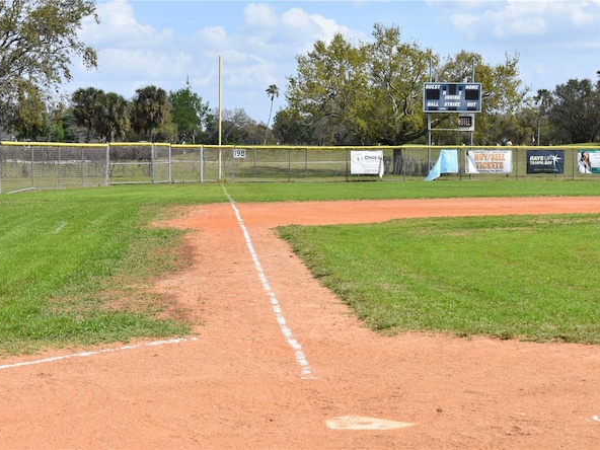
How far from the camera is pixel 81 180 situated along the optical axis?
3974 centimetres

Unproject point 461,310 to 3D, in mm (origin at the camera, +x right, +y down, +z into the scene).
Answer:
(1997, 1058, 9077)

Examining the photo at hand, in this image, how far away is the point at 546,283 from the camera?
35.1 feet

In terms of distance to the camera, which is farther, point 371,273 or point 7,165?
point 7,165

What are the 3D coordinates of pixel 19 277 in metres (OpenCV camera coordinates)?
(-4.42, 0.82, 11.67)

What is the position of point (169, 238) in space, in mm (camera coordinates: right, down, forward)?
(-2974, 312, 16866)

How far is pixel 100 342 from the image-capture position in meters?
8.02

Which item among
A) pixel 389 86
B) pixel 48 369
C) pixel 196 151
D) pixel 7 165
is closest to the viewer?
pixel 48 369

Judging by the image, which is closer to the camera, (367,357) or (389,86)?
(367,357)

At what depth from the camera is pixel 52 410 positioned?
19.1 ft

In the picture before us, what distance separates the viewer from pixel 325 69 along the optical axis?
60.2m

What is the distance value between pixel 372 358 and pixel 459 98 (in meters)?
42.9

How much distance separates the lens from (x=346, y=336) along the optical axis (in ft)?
26.7

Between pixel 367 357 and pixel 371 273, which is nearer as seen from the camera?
pixel 367 357

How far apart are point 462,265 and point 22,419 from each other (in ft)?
27.6

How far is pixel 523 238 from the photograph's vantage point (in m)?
15.8

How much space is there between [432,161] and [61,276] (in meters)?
41.3

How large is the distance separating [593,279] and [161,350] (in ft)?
21.9

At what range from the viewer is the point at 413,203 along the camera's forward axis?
89.8ft

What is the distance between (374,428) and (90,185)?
1421 inches

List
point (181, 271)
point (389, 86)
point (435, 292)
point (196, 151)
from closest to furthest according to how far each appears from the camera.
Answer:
point (435, 292), point (181, 271), point (196, 151), point (389, 86)

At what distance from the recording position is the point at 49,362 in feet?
23.8

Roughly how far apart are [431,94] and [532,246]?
34642 millimetres
